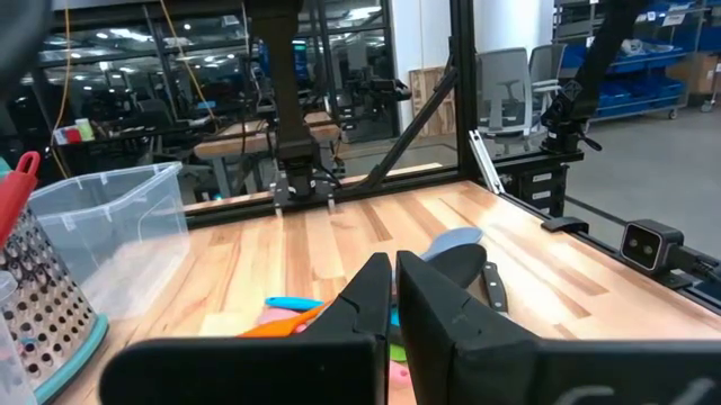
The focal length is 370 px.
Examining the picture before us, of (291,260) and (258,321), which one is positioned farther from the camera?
(291,260)

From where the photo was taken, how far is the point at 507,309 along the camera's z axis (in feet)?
1.253

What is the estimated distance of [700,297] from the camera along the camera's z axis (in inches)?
14.95

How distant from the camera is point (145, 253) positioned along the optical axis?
0.500 metres

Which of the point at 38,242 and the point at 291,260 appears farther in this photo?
the point at 291,260

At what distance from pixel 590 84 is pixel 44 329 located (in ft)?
3.216

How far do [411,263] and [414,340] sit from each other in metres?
0.020

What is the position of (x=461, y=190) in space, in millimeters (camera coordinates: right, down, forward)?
(215, -34, 797)

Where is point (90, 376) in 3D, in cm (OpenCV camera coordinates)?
(-27.7, 17.3, 36.7)

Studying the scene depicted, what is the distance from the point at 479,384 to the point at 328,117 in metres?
2.617

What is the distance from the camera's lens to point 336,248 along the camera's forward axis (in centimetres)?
60.6

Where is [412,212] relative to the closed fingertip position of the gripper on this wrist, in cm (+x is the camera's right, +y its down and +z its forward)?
(8.8, -0.8, 60.6)

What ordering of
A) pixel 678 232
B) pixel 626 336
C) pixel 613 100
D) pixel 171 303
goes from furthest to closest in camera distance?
pixel 613 100 → pixel 171 303 → pixel 678 232 → pixel 626 336

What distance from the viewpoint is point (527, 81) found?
3138 mm

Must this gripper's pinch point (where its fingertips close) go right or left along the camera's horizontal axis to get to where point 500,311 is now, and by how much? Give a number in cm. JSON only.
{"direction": "right", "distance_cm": 13.2}

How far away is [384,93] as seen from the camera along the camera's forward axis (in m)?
2.276

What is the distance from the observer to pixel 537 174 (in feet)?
2.830

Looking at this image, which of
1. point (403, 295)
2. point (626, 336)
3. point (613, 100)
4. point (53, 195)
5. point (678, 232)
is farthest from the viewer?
point (613, 100)

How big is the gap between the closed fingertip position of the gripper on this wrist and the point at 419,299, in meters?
0.033

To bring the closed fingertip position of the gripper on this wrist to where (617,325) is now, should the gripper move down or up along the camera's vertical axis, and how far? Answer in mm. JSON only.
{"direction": "down", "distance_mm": 100}

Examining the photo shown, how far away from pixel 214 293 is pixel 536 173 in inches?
29.06

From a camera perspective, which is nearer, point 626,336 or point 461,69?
point 626,336

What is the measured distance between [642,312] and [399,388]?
274mm

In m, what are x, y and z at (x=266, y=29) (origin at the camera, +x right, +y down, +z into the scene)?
(-0.170, -0.312, 0.640)

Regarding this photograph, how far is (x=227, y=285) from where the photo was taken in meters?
0.528

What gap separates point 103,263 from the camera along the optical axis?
1.406 ft

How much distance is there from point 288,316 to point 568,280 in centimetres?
33.9
